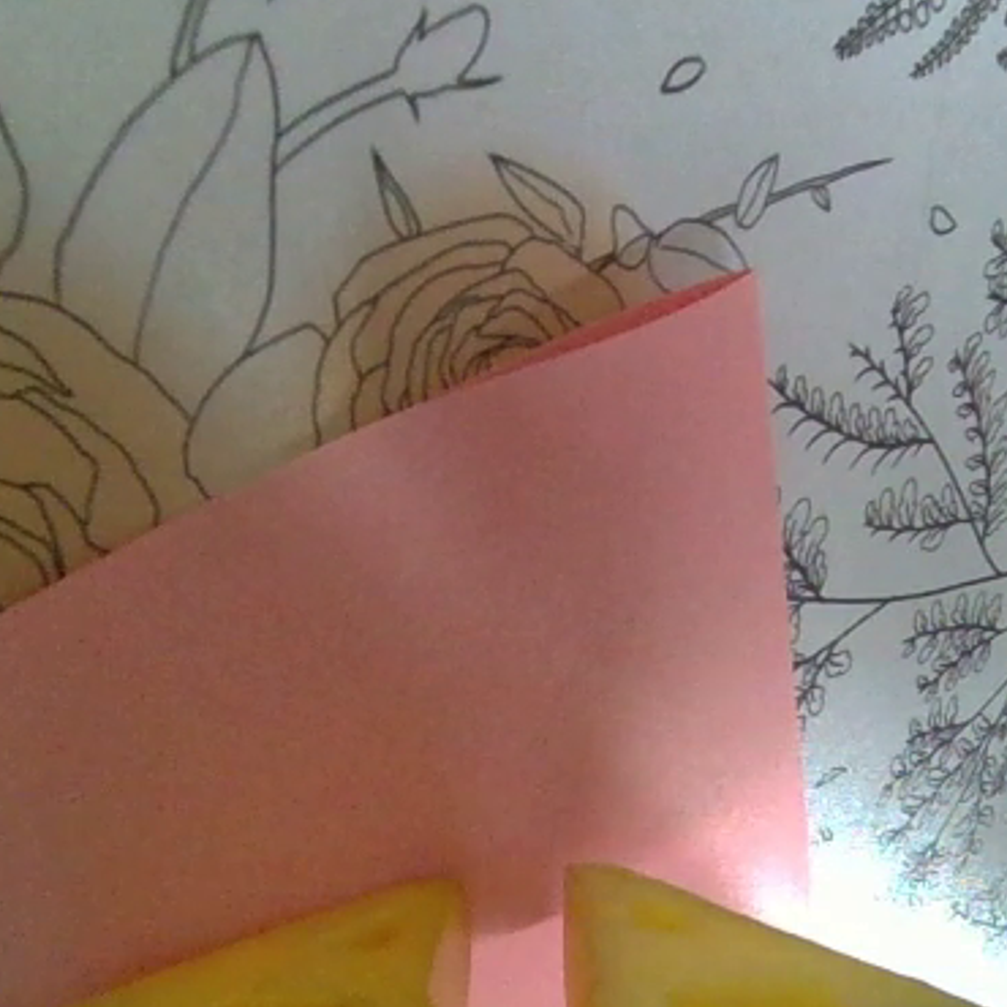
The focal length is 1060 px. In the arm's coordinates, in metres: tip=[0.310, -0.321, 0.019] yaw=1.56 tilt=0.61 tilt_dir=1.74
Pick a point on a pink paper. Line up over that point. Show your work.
Pink paper: pixel (477, 646)
Spot straight below the gripper: (510, 919)
Offset right in the picture ≈ -0.003 m
Offset up in the picture ≈ 0.029 m
Picture right, in the arm's axes = (cos(yaw), sin(yaw)) = (cos(1.56), sin(1.56)) = (0.011, 1.000)
Picture up, in the arm's axes = (-sin(yaw), cos(yaw)) = (-1.000, 0.011)
Move = offset right × picture right + offset up × picture up = -0.003 × (0.011, 1.000) + 0.029 × (-1.000, 0.011) = (-0.029, -0.003) m
New position = tip + move = (0.310, -0.321) + (-0.029, -0.003) = (0.281, -0.324) m
Distance to move = √((-0.029)² + (-0.003)²) = 0.029 m
Already lined up (within 0.02 m)? 0.029 ≥ 0.02, so no
